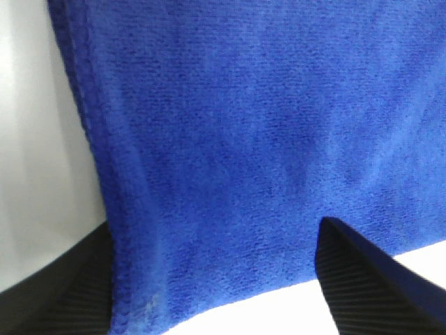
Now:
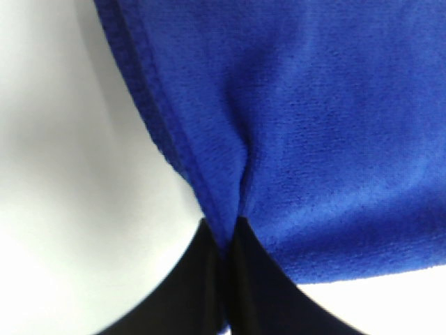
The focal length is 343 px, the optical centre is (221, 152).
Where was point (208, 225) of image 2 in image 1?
on the gripper
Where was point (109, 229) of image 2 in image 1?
out of view
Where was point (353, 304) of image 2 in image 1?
out of view
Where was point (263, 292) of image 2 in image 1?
on the gripper
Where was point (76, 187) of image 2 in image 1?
out of view
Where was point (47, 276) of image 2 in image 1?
out of view
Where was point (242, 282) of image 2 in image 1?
on the gripper
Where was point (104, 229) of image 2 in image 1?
out of view
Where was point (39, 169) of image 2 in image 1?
out of view
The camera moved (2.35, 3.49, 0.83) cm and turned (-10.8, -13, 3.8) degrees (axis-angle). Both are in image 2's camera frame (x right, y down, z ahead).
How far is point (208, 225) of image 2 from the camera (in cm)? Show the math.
Same point in image 1: it moves with the camera, so can't triangulate
Depth ≈ 10.8 cm
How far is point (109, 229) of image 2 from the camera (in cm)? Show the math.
Same point in image 1: out of view, so can't triangulate
Depth ≈ 15.0 cm
